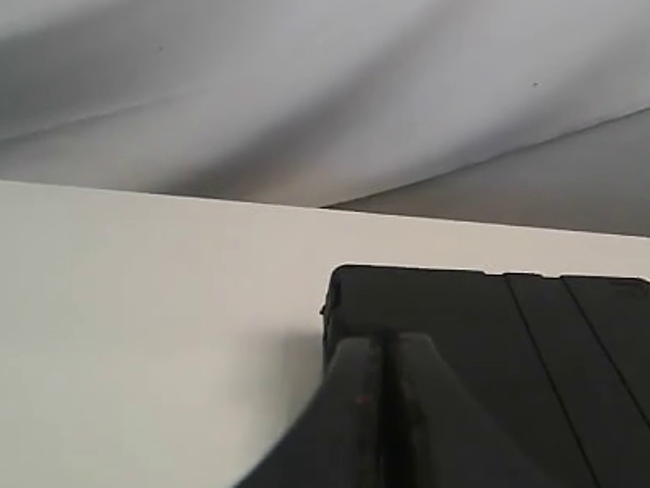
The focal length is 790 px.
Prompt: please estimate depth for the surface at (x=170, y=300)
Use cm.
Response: That's 56.3 cm.

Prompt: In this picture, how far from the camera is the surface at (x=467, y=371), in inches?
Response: Maybe 16.0 in.

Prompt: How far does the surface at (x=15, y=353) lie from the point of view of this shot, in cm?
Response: The camera is 50.0 cm from the surface at (x=15, y=353).

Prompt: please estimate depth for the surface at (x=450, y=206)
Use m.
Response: 0.981 m.

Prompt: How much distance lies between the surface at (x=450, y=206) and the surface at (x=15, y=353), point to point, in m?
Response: Roughly 0.603 m.

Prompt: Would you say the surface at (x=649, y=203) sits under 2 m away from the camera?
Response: Yes.

